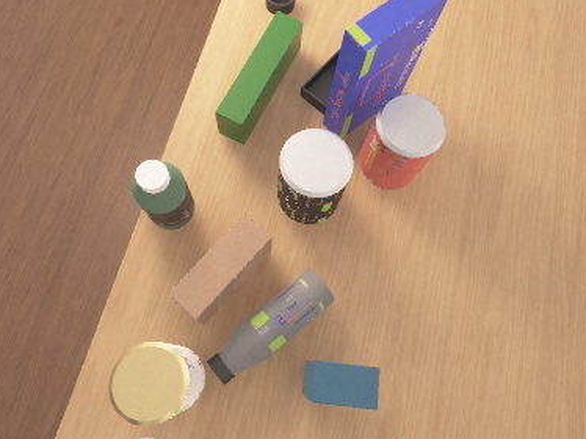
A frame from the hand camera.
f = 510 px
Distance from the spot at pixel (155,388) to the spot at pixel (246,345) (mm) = 111
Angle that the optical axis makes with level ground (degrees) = 74
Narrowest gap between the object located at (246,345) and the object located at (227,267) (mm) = 30
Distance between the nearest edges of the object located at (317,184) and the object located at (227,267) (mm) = 43
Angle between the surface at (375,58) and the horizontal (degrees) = 90
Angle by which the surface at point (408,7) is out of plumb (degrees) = 90
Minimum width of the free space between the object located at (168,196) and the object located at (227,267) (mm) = 56
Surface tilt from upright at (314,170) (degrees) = 90
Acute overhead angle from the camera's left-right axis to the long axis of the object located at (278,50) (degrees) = 64
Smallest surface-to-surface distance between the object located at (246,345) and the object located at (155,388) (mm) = 7
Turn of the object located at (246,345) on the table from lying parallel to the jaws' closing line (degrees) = 41
